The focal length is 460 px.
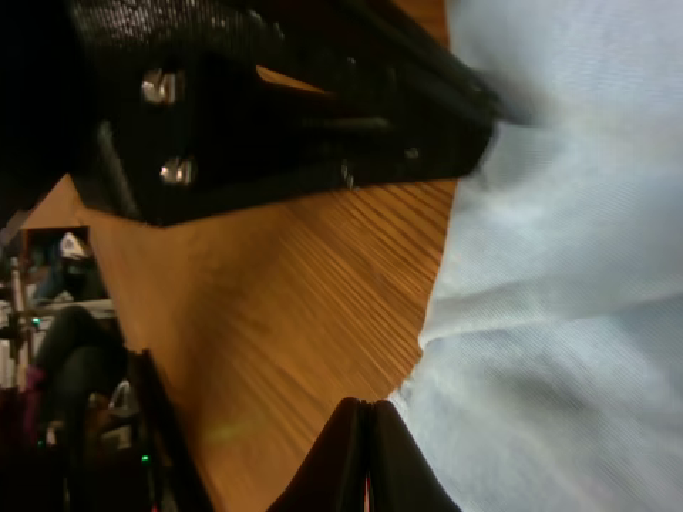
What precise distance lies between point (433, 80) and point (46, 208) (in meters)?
0.929

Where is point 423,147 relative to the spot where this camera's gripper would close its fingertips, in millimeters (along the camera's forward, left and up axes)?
(1, -12, 57)

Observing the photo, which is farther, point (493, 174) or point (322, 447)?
point (493, 174)

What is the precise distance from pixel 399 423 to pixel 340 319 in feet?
0.555

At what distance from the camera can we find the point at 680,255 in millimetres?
104

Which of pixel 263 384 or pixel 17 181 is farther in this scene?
pixel 263 384

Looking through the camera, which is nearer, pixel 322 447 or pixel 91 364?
pixel 322 447

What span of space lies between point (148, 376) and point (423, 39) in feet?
1.769

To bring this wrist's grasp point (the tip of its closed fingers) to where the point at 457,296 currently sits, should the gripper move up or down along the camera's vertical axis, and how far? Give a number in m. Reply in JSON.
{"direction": "up", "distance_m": 0.022}

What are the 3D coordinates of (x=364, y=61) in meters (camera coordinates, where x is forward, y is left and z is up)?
(0.080, -0.004, 0.034)

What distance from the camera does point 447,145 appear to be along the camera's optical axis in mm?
95

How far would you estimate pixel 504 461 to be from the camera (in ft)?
0.446

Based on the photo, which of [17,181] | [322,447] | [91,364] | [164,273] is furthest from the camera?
[91,364]

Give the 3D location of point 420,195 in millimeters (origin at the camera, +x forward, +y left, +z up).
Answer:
(198, -34, 26)

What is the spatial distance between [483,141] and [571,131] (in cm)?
4.4

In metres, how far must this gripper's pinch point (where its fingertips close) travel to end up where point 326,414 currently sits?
0.175

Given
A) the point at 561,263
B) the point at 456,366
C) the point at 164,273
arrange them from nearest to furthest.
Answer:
the point at 561,263 < the point at 456,366 < the point at 164,273

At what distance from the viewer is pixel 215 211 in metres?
0.106

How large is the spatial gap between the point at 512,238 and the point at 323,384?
0.533 feet

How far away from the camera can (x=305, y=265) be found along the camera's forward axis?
27.4 cm

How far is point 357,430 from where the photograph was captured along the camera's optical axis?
8.0 cm

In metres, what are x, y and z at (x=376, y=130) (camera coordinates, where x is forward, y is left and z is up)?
(0.100, -0.008, 0.027)

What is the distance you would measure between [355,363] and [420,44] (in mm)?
181

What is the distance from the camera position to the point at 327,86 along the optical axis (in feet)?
0.280

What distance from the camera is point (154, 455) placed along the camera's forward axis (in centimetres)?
44.0

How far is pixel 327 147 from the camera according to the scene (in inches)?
4.01

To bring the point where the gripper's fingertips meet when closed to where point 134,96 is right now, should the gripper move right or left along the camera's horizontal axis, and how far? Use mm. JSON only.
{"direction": "left", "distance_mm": 42}
